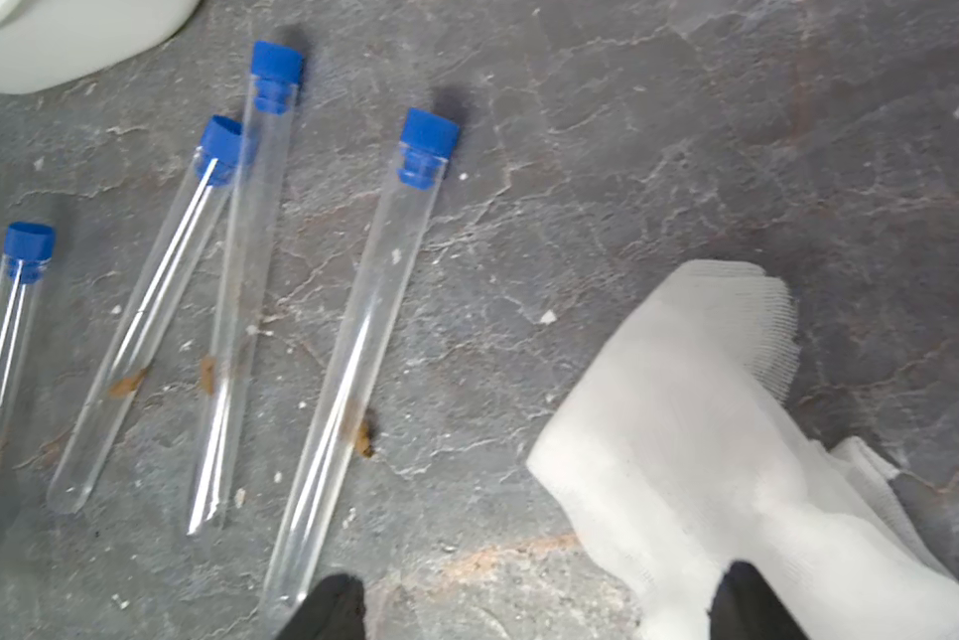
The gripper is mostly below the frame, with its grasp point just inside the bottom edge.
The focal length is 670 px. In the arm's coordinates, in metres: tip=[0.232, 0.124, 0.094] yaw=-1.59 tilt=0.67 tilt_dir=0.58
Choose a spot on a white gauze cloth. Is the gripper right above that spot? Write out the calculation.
White gauze cloth: pixel (686, 478)
Where the gripper would land: (646, 503)
Offset right in the picture ≈ 0.010 m
Offset up in the picture ≈ 0.007 m
Picture right, in the arm's axes = (cos(yaw), sin(yaw)) = (cos(-1.59), sin(-1.59)) = (-0.019, -1.000)
Picture up, in the arm's axes = (-sin(yaw), cos(yaw)) = (1.000, -0.019)
Move = offset right * picture right + offset up * picture up = 0.010 * (-0.019, -1.000) + 0.007 * (1.000, -0.019) = (0.007, -0.010) m
New position = tip + move = (0.232, 0.124) + (0.007, -0.010) = (0.239, 0.114) m
Length of the move = sqrt(0.007^2 + (-0.010)^2) = 0.012 m
Lined up (within 0.02 m)? 0.012 < 0.02, so yes
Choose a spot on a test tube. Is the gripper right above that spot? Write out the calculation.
Test tube: pixel (190, 222)
Where the gripper would land: (646, 503)
Offset right in the picture ≈ -0.176 m
Offset up in the picture ≈ 0.069 m
Picture right, in the arm's axes = (cos(yaw), sin(yaw)) = (cos(-1.59), sin(-1.59)) = (-0.019, -1.000)
Picture up, in the arm's axes = (-sin(yaw), cos(yaw)) = (1.000, -0.019)
Move = offset right * picture right + offset up * picture up = -0.176 * (-0.019, -1.000) + 0.069 * (1.000, -0.019) = (0.072, 0.175) m
New position = tip + move = (0.232, 0.124) + (0.072, 0.175) = (0.304, 0.299) m
Length of the move = sqrt(0.072^2 + 0.175^2) = 0.189 m
Lined up (within 0.02 m)? 0.189 >= 0.02, so no
